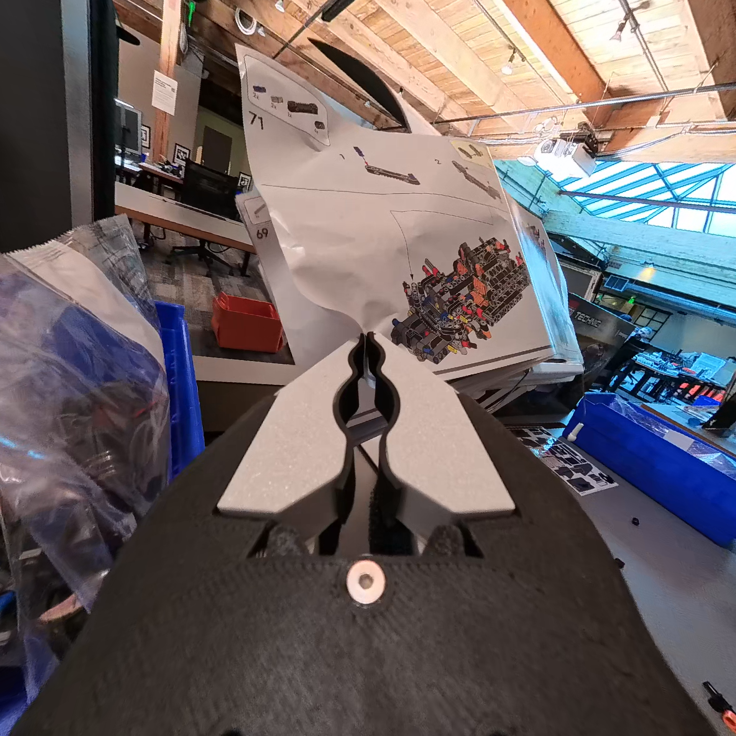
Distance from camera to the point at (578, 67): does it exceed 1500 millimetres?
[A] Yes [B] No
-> A
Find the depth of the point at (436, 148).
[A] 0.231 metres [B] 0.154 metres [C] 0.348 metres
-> A
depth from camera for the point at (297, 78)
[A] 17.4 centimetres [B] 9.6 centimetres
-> A
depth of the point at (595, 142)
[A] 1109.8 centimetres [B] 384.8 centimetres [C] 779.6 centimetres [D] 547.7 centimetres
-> B
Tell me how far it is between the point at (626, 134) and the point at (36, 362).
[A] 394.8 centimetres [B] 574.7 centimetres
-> B
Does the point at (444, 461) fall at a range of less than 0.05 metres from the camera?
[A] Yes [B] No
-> B
